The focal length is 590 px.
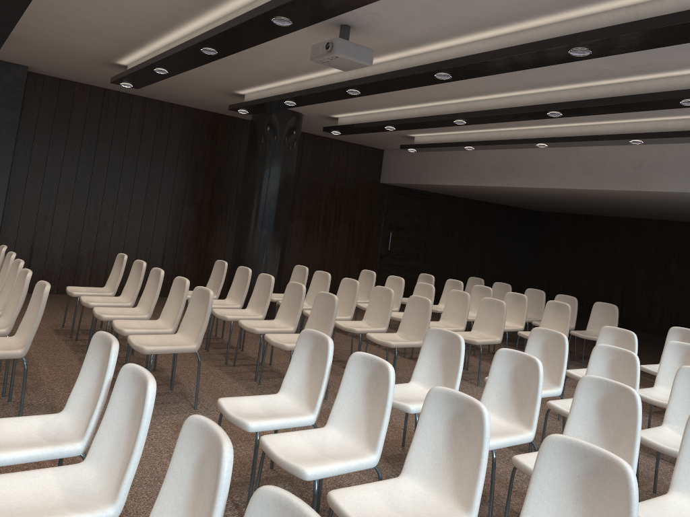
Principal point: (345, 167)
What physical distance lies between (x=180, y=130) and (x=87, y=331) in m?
3.99

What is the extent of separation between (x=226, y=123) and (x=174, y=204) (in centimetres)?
166

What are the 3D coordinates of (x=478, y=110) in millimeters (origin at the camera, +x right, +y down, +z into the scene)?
(1537, -659, 6785)

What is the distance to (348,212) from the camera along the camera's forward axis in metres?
11.8

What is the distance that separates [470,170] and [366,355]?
7.47 m

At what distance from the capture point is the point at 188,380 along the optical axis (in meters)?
5.28

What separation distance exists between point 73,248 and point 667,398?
7816 mm

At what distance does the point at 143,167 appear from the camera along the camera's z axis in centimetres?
942

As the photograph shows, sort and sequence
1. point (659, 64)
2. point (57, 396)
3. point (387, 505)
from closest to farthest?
point (387, 505)
point (57, 396)
point (659, 64)

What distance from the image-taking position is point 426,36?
479 cm

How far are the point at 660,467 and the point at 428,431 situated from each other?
301 cm

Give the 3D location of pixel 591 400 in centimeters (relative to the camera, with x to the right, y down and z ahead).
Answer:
(139, 131, 332)

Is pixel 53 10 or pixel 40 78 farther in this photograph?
pixel 40 78

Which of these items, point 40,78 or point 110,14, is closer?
point 110,14

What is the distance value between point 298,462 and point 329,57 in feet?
9.65

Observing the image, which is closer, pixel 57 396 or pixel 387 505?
pixel 387 505

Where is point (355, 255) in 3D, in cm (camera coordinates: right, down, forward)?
(21, 177, 1187)

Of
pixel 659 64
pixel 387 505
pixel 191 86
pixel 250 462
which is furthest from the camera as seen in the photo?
pixel 191 86

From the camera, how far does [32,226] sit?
850 cm

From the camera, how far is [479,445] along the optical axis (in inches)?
95.8

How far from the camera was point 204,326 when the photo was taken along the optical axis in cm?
466

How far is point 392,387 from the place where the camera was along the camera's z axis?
2.94 m

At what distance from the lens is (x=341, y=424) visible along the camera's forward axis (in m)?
3.14
